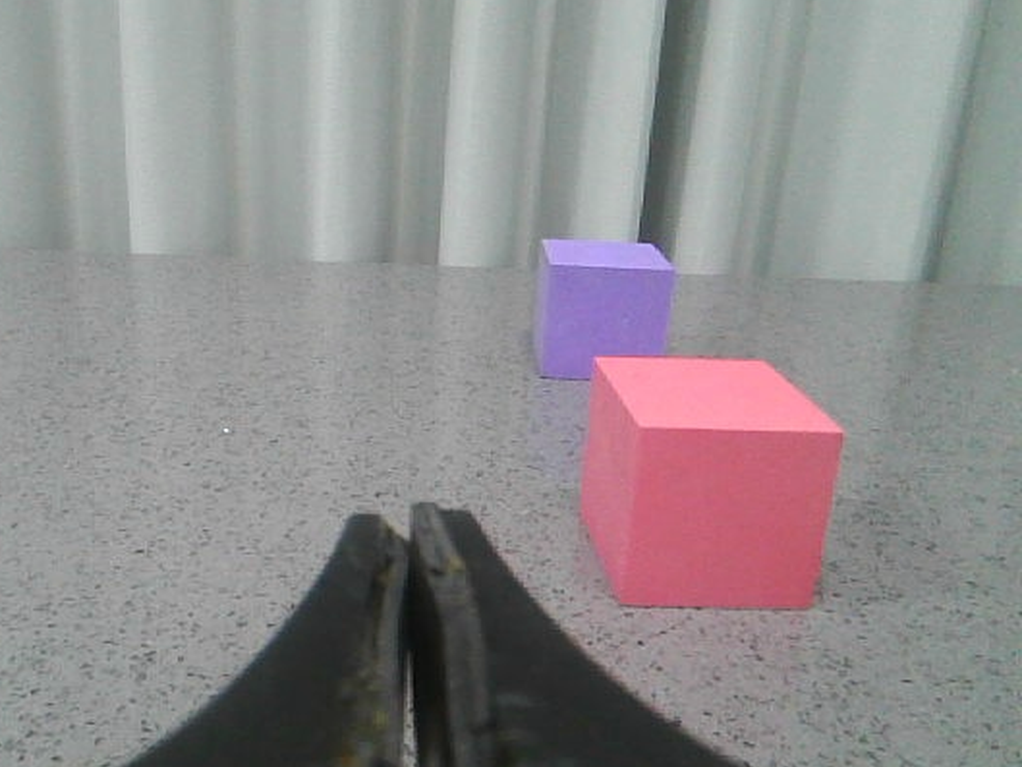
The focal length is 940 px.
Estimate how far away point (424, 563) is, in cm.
10.7
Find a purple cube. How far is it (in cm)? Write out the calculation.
Location: (603, 290)
Edges: (537, 307), (670, 313)
Apparent size = √((670 − 537)² + (313 − 307)²) = 133 px
True size ≈ 6.5 cm
Depth = focal length × true size / apparent size = 940 × 6.5 / 133 = 45.9 cm
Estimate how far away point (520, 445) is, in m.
0.40
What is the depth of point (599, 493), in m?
0.31
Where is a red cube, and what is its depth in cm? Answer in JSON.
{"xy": [709, 458], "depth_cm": 27.3}
